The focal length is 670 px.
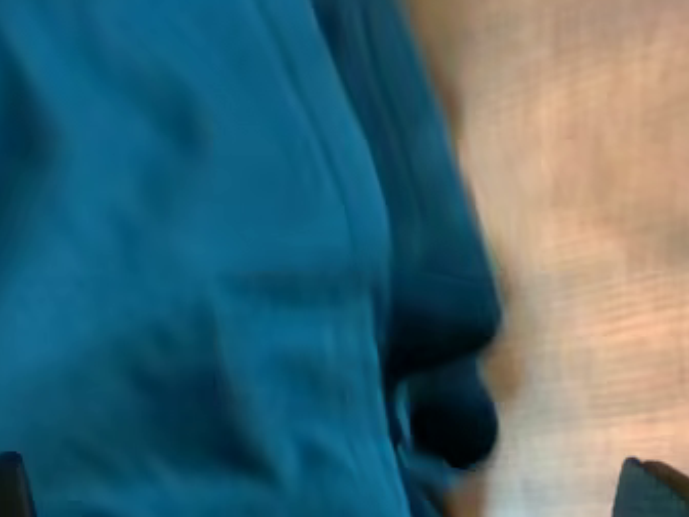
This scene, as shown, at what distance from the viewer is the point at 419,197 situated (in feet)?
0.553

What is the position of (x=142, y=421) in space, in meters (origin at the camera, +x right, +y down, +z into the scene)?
(-0.068, 0.055, 0.225)

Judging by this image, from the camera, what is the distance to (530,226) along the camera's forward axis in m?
0.162

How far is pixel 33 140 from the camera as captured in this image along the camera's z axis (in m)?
0.211

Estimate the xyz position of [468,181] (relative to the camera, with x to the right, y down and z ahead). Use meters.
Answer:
(0.031, -0.019, 0.166)

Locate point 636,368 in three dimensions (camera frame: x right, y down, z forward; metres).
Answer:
(0.071, 0.026, 0.161)

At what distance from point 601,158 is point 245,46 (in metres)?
0.093

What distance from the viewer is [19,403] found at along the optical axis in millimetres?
249

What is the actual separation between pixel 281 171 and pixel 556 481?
0.362 ft

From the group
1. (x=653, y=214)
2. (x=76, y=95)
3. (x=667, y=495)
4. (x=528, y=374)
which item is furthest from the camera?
(x=76, y=95)

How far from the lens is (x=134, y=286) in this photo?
212 millimetres

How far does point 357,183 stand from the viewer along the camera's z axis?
0.561ft

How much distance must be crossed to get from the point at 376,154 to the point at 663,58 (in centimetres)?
6.8

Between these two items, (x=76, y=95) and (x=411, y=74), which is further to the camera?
(x=76, y=95)

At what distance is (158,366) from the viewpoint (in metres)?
0.217

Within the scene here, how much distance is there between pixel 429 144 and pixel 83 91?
0.107 m

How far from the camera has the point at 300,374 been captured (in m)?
0.190

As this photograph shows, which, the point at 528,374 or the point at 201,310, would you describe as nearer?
the point at 528,374

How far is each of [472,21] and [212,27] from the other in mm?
68

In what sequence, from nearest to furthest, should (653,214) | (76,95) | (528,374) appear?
(653,214), (528,374), (76,95)

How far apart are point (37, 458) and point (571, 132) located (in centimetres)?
21.9

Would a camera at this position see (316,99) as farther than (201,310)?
No

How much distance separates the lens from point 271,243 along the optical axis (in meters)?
0.185
